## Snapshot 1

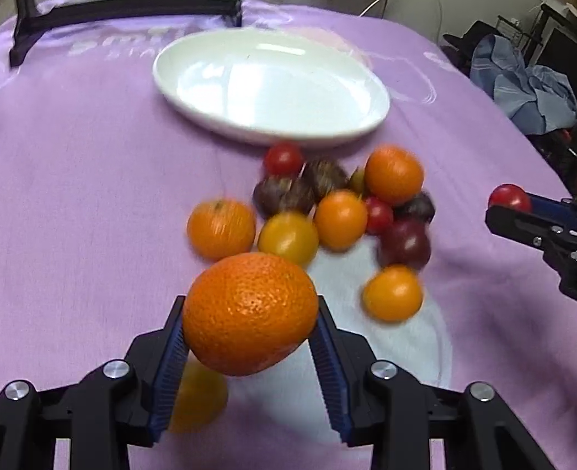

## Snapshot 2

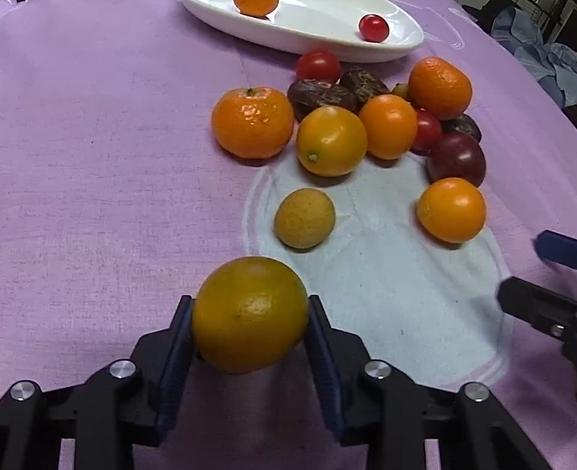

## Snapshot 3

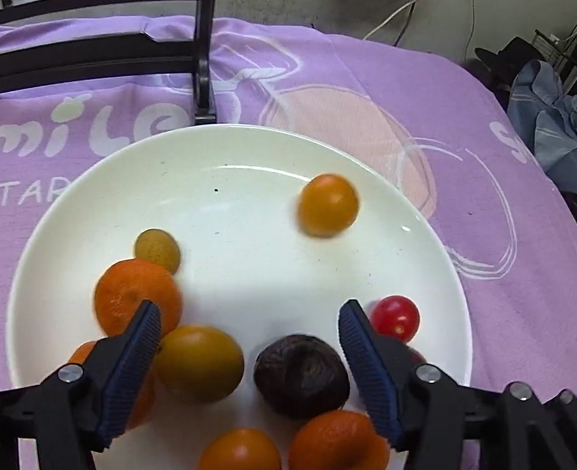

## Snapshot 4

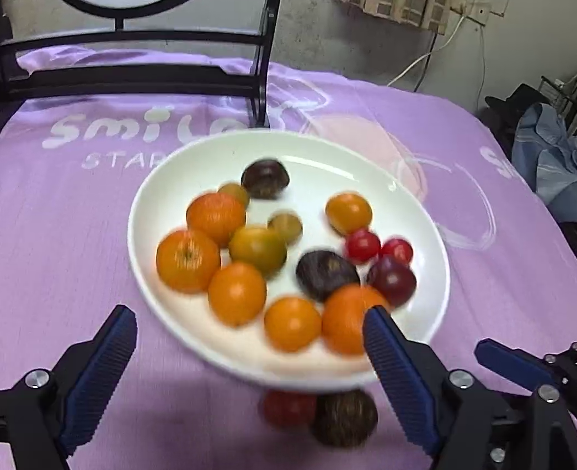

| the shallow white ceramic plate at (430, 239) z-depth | 29 cm |
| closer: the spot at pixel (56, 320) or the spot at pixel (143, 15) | The spot at pixel (56, 320) |
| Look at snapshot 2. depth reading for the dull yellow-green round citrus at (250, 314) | 10 cm |
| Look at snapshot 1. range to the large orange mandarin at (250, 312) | 9 cm |
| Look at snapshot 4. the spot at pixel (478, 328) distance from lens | 26 cm |
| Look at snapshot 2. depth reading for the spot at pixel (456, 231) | 16 cm |
